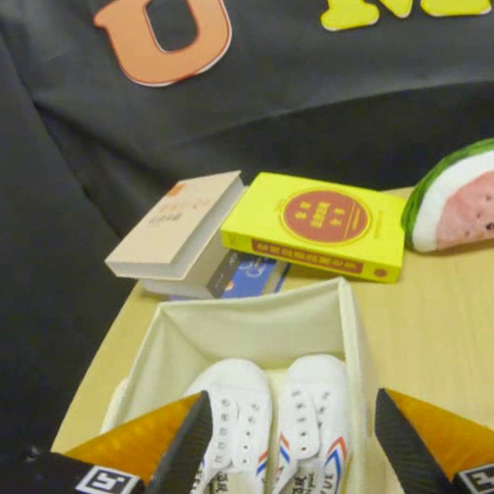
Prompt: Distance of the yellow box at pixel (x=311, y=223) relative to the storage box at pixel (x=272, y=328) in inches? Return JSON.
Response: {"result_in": 9.1}

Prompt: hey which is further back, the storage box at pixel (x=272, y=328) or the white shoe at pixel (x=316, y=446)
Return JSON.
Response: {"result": "storage box"}

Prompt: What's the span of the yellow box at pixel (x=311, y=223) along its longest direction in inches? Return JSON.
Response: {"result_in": 10.6}

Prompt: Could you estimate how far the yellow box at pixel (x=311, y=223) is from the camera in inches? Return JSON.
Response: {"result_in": 20.4}

